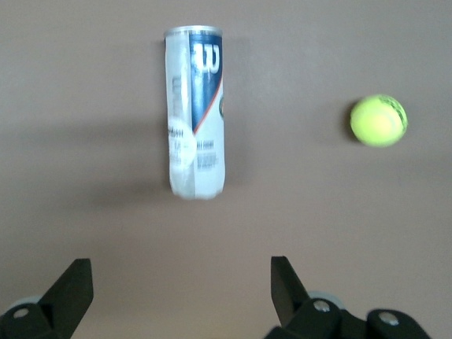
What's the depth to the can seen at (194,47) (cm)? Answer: 35
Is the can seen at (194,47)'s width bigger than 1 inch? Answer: Yes.
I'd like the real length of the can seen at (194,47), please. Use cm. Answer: 21
